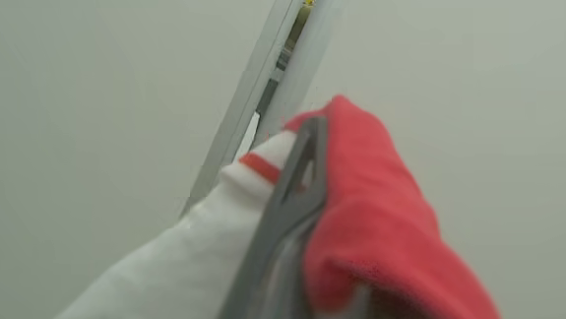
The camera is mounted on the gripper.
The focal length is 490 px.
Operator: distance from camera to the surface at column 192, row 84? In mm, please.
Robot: Its depth is about 569 mm.
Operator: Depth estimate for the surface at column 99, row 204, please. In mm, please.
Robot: That's 581 mm.
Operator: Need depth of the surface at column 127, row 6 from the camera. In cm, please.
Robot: The surface at column 127, row 6 sits about 53.6 cm away.
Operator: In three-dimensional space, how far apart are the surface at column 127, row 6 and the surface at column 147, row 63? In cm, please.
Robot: Around 6.5 cm, point to point.
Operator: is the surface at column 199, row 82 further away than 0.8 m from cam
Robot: no
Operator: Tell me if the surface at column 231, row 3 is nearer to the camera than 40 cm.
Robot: no
